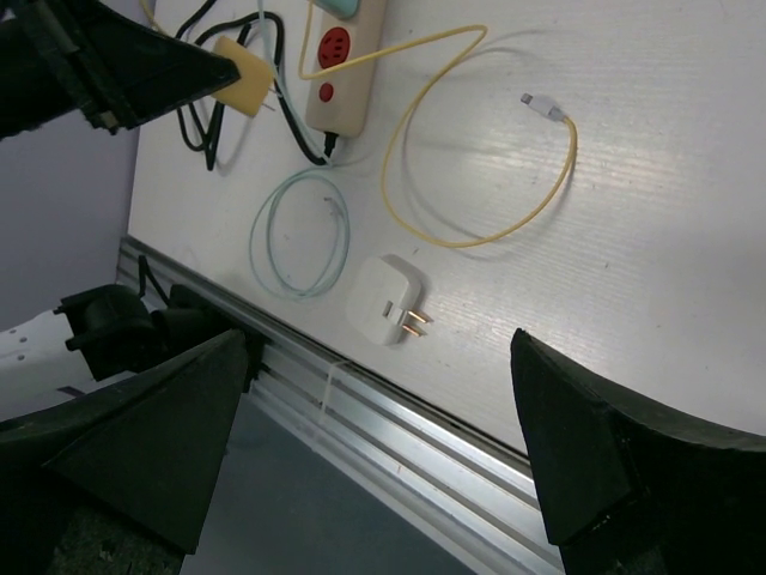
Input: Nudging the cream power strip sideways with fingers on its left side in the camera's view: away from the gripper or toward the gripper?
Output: toward the gripper
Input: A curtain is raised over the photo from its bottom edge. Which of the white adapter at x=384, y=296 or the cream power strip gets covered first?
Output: the white adapter
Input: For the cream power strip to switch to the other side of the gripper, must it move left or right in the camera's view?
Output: right
